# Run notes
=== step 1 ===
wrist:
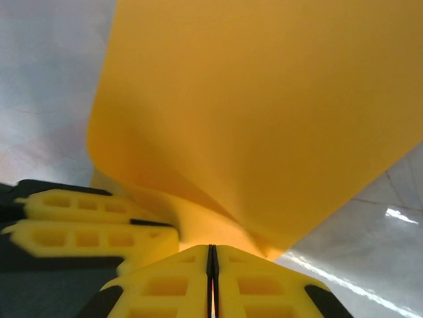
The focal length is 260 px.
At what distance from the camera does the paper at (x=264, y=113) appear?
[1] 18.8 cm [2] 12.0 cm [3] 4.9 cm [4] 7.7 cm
4
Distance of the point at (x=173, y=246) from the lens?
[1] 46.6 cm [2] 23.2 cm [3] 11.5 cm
3
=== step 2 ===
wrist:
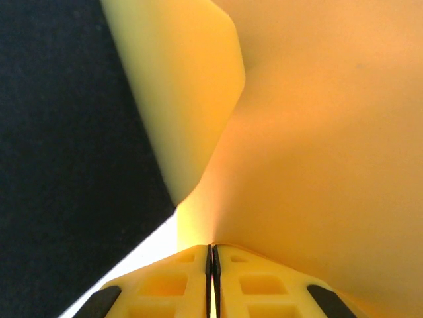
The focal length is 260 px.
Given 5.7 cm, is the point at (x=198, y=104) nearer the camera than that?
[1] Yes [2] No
1
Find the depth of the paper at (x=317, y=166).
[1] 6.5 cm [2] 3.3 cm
1
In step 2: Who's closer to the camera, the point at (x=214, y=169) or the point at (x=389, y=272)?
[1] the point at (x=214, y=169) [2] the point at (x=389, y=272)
2
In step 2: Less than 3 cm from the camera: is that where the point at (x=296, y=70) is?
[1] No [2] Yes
1
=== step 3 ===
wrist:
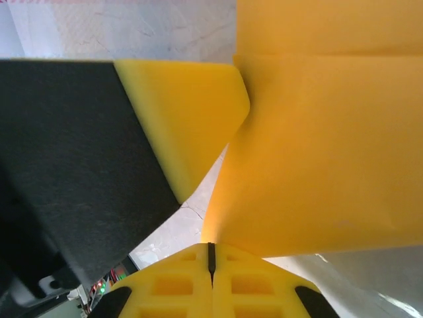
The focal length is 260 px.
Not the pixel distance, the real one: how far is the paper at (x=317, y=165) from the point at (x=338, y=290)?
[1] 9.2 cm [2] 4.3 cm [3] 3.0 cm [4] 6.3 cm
2
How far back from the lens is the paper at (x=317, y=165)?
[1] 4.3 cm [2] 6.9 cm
2
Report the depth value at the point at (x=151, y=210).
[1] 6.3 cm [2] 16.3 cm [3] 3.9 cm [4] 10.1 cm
1
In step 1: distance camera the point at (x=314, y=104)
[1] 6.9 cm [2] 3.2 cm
1
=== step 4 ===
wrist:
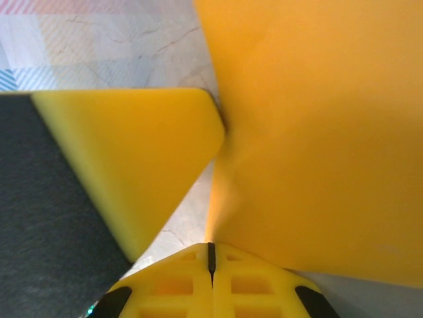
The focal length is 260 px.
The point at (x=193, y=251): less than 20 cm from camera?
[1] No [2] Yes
2
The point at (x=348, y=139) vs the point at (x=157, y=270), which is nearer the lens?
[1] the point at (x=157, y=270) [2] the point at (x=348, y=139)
2
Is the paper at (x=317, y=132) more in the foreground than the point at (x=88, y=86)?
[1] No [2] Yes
2
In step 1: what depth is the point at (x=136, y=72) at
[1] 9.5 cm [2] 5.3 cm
1
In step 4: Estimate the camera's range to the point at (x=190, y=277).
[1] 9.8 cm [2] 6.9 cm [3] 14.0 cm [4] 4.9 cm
2
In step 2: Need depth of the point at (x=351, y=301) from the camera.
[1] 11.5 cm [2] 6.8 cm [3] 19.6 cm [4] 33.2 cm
2
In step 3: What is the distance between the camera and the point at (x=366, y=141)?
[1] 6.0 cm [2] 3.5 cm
1
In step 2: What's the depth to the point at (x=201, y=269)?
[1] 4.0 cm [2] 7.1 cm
2
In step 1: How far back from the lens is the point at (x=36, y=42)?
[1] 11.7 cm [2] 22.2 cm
1
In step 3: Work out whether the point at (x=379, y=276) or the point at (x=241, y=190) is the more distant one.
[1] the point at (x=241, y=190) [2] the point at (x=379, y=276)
1
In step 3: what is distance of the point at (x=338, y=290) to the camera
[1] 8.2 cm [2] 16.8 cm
1
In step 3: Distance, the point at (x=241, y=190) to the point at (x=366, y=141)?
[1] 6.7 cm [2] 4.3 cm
2
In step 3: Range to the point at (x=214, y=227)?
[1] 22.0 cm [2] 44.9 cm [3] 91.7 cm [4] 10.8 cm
4
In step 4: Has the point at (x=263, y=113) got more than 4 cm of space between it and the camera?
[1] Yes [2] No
1
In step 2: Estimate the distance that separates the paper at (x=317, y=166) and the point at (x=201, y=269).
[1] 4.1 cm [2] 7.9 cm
1
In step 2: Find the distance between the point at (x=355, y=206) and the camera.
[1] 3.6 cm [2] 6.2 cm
2
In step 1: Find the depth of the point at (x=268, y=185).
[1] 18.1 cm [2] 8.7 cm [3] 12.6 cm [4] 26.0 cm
2
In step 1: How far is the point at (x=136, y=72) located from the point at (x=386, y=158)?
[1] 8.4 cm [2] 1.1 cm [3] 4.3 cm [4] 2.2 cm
1
